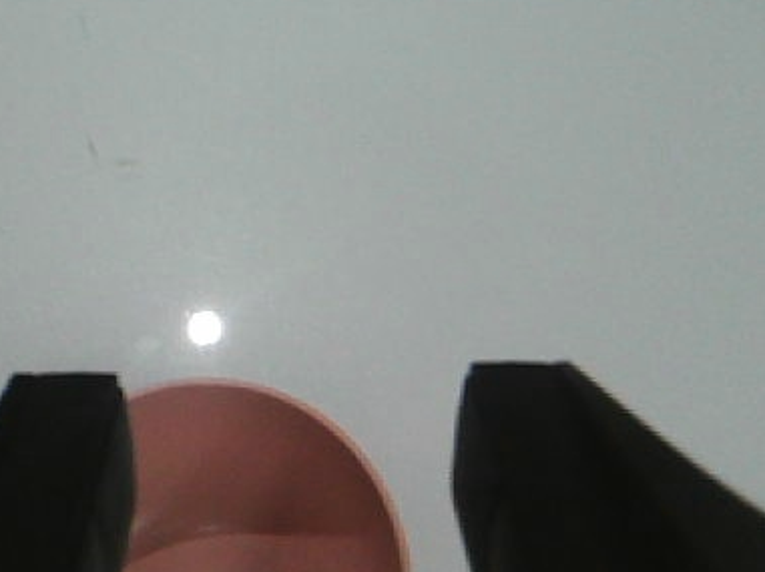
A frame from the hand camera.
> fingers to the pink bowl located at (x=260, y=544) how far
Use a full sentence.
The Euclidean distance from the gripper fingertips to the pink bowl located at (x=260, y=544) is 263 mm.
